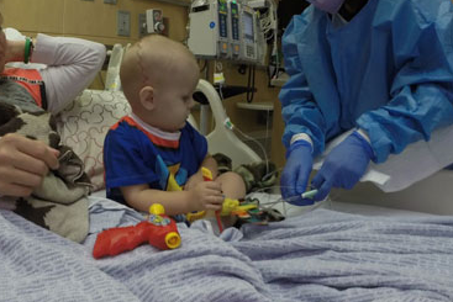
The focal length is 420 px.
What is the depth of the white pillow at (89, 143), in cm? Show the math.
Opposite edges: (123, 95), (92, 189)
True span ≈ 38.7 cm
Span in the image = sqrt((123 - 92)^2 + (189 - 95)^2) = 99 px
Depth = focal length * true span / span in the image = 420 * 38.7 / 99 = 164.2 cm
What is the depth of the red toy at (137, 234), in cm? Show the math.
Opposite edges: (92, 250), (181, 238)
True span ≈ 17.1 cm
Span in the image = sqrt((181 - 92)^2 + (250 - 238)^2) = 90 px
Depth = focal length * true span / span in the image = 420 * 17.1 / 90 = 79.8 cm
